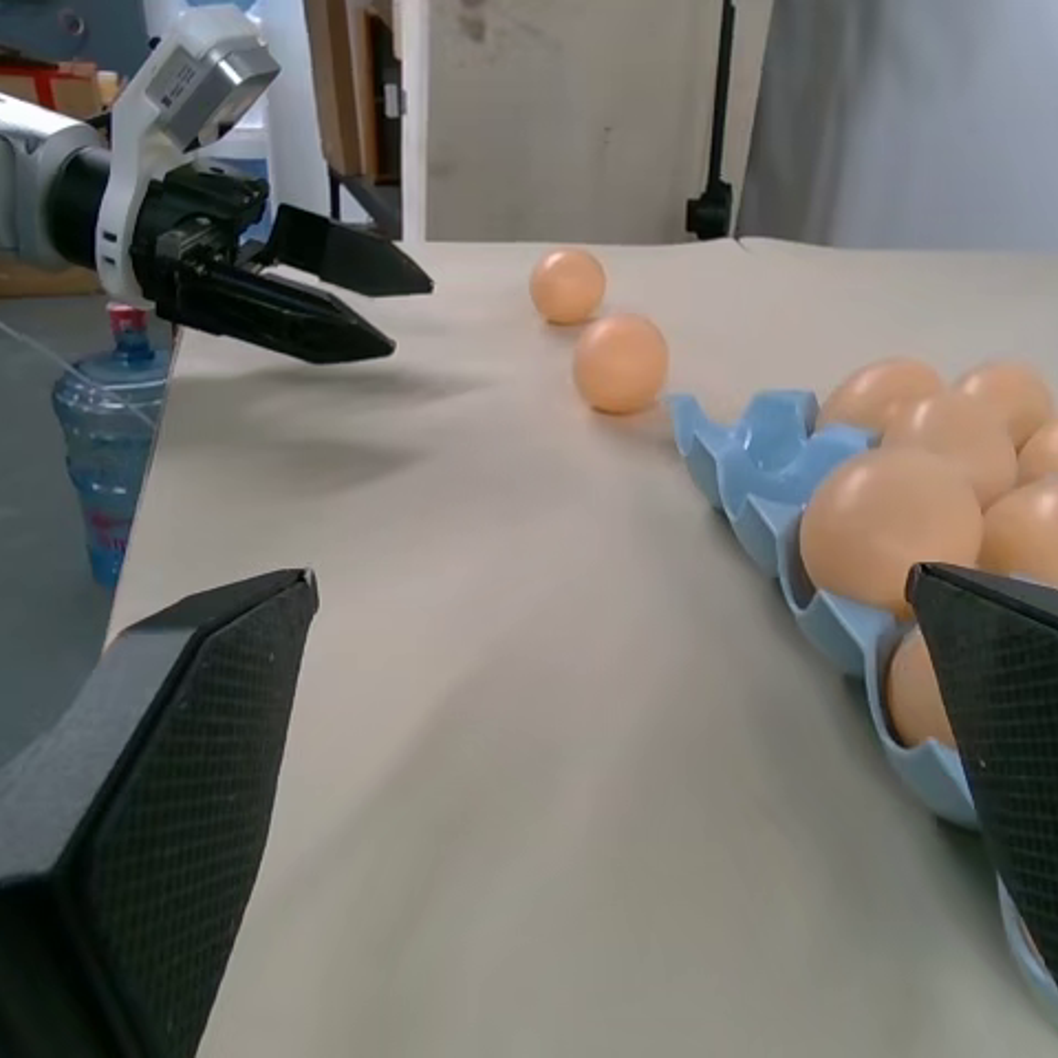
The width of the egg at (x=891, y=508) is 40mm.
